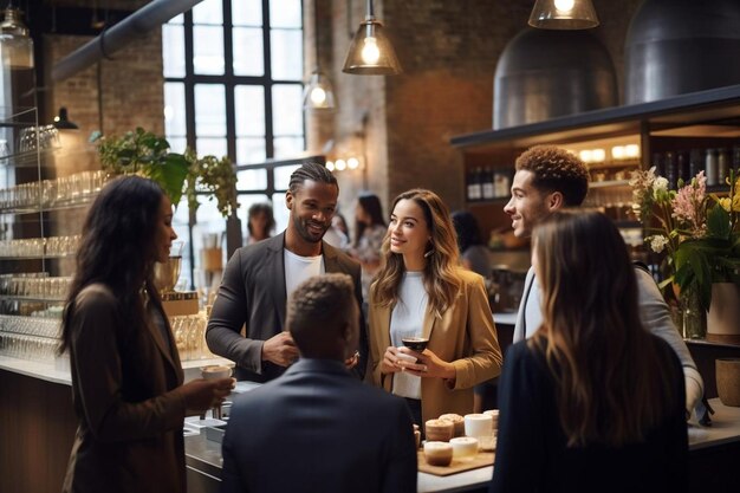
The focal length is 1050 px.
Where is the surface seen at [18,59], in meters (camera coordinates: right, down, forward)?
(-2.25, -1.20, 6.70)

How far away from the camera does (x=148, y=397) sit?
2.76m

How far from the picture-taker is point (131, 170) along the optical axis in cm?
571

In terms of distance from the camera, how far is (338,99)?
44.2 feet

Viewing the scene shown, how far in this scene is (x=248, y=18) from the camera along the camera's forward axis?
13.7 meters

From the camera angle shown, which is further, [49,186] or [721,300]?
[49,186]

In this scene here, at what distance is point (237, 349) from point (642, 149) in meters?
5.34

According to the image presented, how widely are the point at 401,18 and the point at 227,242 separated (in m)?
6.51

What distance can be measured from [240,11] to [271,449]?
1185 cm

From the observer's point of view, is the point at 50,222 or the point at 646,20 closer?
the point at 50,222

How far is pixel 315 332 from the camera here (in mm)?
2398

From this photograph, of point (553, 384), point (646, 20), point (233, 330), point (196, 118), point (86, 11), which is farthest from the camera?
point (196, 118)

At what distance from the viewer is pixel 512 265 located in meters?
11.3

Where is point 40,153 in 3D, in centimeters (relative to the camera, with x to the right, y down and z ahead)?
(-195, -55, 620)

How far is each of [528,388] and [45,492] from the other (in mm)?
3701

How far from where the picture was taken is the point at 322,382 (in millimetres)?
2385

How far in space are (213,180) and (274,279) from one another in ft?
8.12

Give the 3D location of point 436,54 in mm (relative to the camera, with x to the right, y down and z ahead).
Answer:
(812, -2327, 12703)

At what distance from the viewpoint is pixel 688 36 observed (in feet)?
26.9

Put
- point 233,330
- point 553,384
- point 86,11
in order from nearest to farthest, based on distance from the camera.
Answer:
point 553,384 < point 233,330 < point 86,11

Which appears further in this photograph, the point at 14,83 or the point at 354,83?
the point at 354,83

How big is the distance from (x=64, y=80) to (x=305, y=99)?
2751mm

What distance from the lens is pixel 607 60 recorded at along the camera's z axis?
33.1 feet
